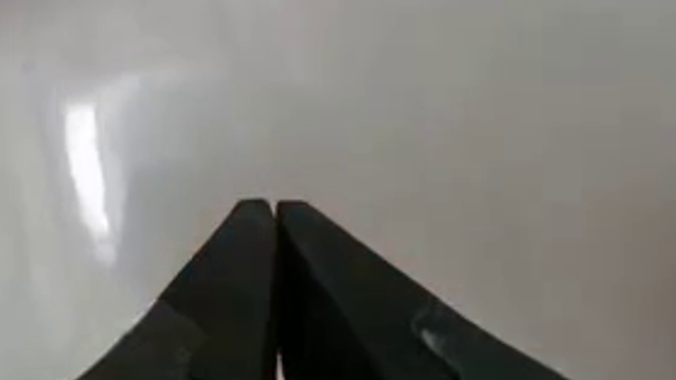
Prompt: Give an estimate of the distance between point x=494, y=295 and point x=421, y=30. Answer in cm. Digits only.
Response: 6.5

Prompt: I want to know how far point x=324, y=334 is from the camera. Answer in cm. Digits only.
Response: 8.1

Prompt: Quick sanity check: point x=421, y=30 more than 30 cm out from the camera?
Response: No

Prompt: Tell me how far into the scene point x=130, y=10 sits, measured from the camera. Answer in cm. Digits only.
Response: 18.8

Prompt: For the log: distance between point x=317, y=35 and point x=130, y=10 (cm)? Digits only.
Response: 4.7

